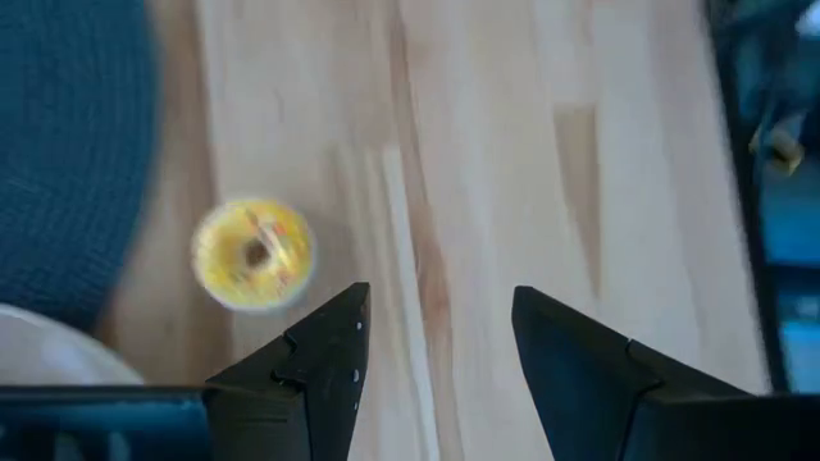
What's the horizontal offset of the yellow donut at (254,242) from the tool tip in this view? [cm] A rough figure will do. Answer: Left by 8 centimetres.
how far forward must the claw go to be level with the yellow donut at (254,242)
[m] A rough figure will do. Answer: 0.08 metres.
